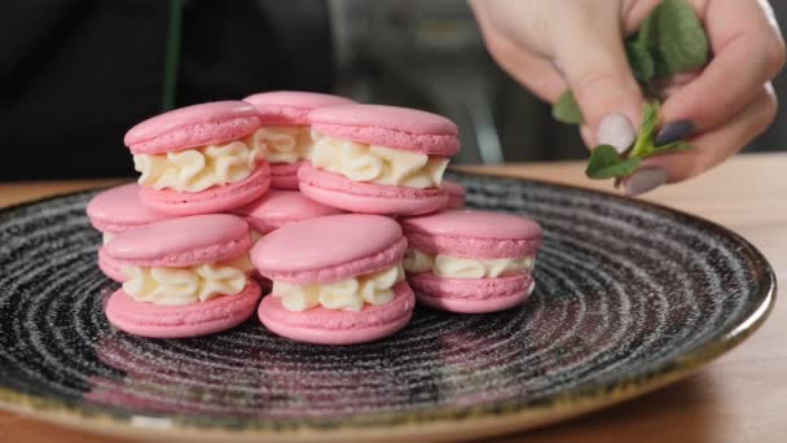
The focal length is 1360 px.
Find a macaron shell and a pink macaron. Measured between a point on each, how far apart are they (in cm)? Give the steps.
Macaron shell: at (339, 320), depth ≈ 40.8 cm
Pink macaron: at (335, 279), depth ≈ 40.1 cm
Offset across the image ≈ 1.3 cm
Depth offset = 40.8 - 40.1 = 0.7 cm
Total distance = sqrt(offset across the image^2 + depth offset^2) = sqrt(1.3^2 + 0.7^2) = 1.5 cm
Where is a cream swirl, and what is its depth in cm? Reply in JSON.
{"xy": [465, 264], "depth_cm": 43.7}
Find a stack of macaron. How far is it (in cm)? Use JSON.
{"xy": [302, 223], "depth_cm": 42.2}
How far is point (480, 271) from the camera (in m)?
0.436
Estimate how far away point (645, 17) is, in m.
0.470
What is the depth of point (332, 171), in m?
0.437
